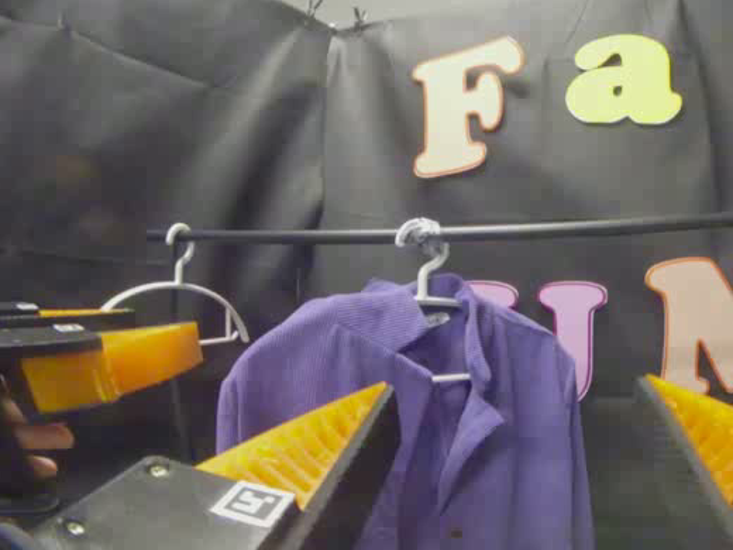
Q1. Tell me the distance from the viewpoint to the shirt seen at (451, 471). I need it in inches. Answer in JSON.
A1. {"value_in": 17}

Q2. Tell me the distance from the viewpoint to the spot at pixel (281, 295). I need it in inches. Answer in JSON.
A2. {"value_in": 36}

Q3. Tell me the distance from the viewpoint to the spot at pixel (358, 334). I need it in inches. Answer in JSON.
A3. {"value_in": 17}

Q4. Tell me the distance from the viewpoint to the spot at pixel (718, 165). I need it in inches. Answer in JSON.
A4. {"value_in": 23}

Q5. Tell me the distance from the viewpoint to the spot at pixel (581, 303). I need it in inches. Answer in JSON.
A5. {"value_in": 27}

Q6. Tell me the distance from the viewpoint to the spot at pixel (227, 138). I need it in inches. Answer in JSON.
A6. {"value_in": 33}

